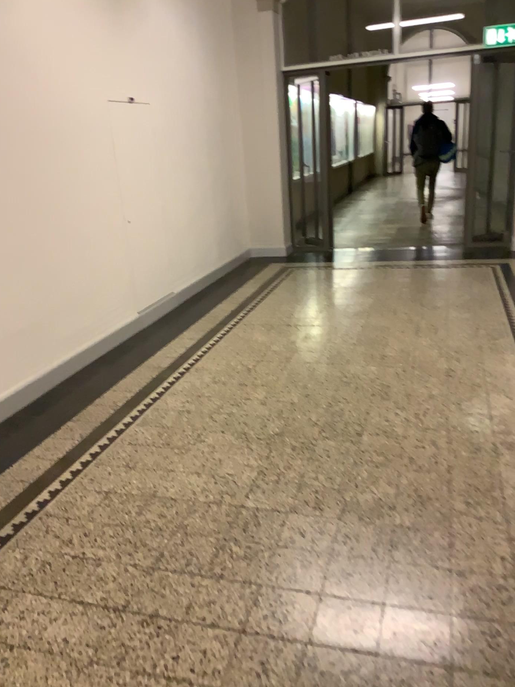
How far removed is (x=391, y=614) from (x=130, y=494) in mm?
1186

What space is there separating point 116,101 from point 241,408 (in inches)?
106

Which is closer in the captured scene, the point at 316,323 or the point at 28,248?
the point at 28,248

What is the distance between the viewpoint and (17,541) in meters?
2.23

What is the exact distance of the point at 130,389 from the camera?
3.57 meters

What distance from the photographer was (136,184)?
15.6 ft

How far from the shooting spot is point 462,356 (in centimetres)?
373

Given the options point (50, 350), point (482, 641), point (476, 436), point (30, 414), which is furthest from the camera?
point (50, 350)

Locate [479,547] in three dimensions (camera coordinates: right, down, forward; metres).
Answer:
(0.76, 0.70, 2.03)

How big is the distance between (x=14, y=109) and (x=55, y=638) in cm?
283

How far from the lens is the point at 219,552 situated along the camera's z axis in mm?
2101

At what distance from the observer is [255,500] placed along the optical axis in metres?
2.39

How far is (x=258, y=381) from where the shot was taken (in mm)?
3556

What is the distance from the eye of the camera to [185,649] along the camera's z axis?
1.72 m

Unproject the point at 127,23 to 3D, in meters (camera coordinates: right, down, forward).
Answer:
(-1.03, -2.53, 4.61)

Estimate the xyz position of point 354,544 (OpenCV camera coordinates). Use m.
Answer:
(0.35, 0.71, 2.09)

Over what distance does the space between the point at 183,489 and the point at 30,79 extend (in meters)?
2.61

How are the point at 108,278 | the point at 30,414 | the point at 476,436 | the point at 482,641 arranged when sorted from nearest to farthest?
the point at 482,641
the point at 476,436
the point at 30,414
the point at 108,278

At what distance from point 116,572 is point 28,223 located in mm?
2294

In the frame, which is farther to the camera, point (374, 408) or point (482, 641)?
point (374, 408)

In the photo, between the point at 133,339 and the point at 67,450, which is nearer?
the point at 67,450

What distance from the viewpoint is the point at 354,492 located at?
240 cm

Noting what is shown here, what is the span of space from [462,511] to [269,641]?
0.93 m
